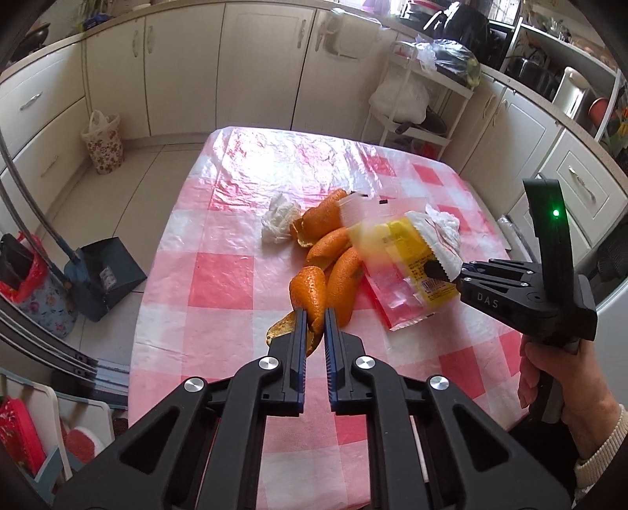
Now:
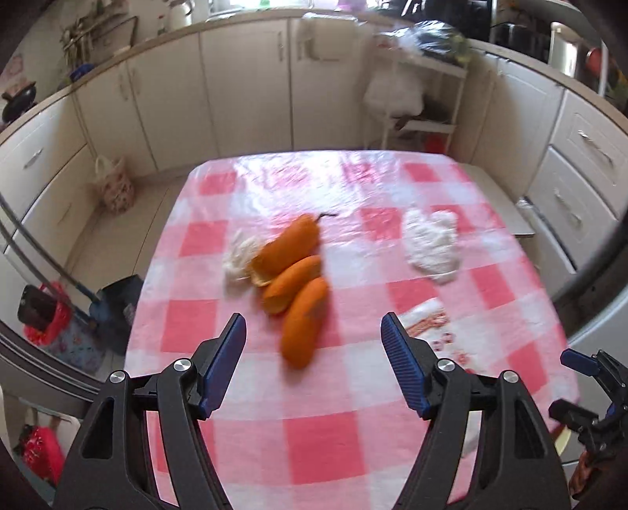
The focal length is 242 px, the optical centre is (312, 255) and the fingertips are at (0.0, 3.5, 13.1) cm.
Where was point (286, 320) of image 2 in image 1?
[330, 280]
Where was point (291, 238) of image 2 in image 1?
[331, 208]
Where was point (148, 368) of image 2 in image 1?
[171, 328]
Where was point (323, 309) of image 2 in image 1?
[361, 274]
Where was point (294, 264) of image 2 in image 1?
[334, 231]
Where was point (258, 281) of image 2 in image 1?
[300, 241]
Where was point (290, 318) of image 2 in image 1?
[334, 278]
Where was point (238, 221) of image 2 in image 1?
[267, 186]
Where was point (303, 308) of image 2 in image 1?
[347, 270]
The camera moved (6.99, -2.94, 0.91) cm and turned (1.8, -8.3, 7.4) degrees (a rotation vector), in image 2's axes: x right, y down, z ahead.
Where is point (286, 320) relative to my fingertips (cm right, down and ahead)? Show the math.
Same point in image 1: (330, 280)
Lens distortion: small
Without the rotation = (330, 280) rotated by (-1.8, 8.3, -7.4) degrees = (370, 283)
Parallax in x = 370 − 286 = 84 px
Pixels from centre = 370 − 312 = 58 px
Depth = (focal length × move right − pixels from centre × move ahead) / parallax = (242 × 6.99 − 58 × 0.91) / 84 = (1691.58 − 52.78) / 84 = 1638.8 / 84 = 19.5 cm
Right of the camera ≈ -2.2 cm
Down from the camera ≈ 5.5 cm
Offset = (right, down, depth) − fingertips = (-2.2, 5.5, 19.5) − (0.0, 3.5, 13.1) = (-2.2, 2.0, 6.4) cm
Would the fingertips close on that exact spot? no
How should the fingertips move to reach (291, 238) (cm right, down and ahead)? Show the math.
Same point in image 1: (331, 208)
Lens distortion: small
Without the rotation = (331, 208) rotated by (-1.8, 8.3, -7.4) degrees = (361, 211)
Parallax in x = 361 − 291 = 70 px
Pixels from centre = 361 − 312 = 49 px
Depth = (focal length × move right − pixels from centre × move ahead) / parallax = (242 × 6.99 − 49 × 0.91) / 70 = (1691.58 − 44.59) / 70 = 1646.99 / 70 = 23.5 cm
Right of the camera = (x − centre x) × depth / focal length = (291 − 312) × 23.5 / 242 = -2.0 cm
Down from the camera = (y − centre y) × depth / focal length = (238 − 255) × 23.5 / 242 = -1.7 cm
Offset = (right, down, depth) − fingertips = (-2.0, -1.7, 23.5) − (0.0, 3.5, 13.1) = (-2.0, -5.2, 10.4) cm
Would the fingertips close on that exact spot? no
